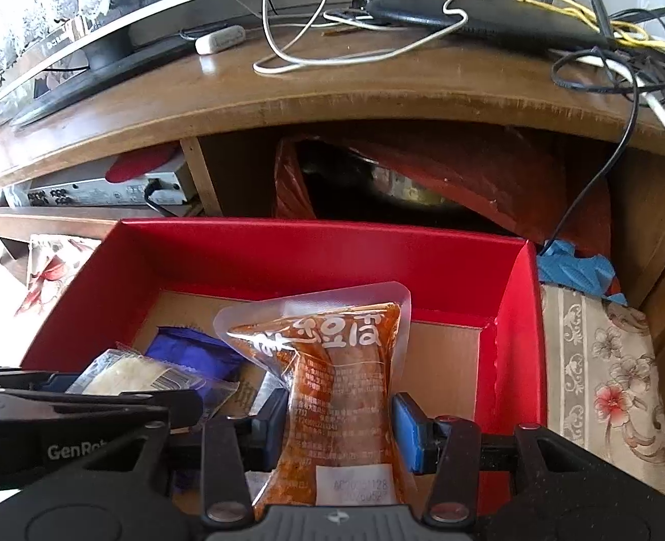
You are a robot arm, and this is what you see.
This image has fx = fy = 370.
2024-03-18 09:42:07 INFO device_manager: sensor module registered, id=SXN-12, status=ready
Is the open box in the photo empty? No, the box contains several packets.
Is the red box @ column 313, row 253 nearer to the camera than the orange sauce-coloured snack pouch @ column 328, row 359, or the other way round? Should be the orange sauce-coloured snack pouch.
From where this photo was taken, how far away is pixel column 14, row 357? Roughly 10.2 inches.
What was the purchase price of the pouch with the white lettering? The purchase price of the pouch cannot be determined from the photo.
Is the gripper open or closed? The gripper is partly open, with its jaws apart on either side of a pouch.
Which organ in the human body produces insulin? Insulin is produced by the pancreas.
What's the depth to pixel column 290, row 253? Roughly 9.0 inches.
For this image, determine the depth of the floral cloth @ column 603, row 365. 7.3 inches.
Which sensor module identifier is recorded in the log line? The identifier is SXN-12.
